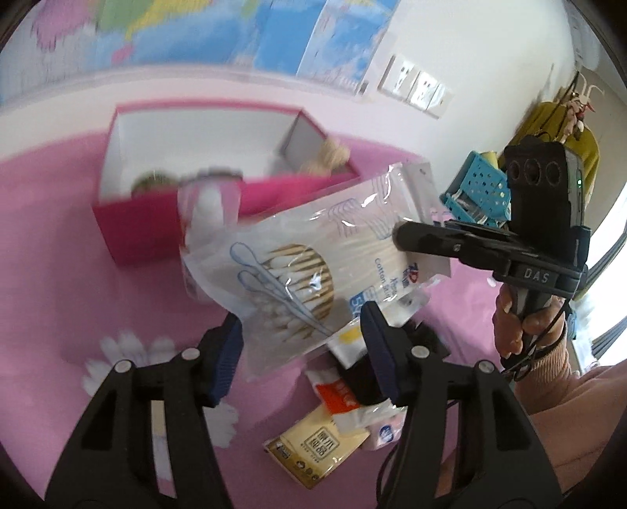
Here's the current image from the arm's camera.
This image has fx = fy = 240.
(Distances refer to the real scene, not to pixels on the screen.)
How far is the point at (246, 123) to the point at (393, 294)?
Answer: ~30.8 cm
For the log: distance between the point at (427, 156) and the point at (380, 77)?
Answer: ~34.4 cm
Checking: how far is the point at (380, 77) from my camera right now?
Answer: ~36.6 cm
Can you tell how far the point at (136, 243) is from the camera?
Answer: ~18.2 cm
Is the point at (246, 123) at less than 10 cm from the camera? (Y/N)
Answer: N
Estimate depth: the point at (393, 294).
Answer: ~15.9 cm
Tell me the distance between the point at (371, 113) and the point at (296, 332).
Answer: ~47.5 cm
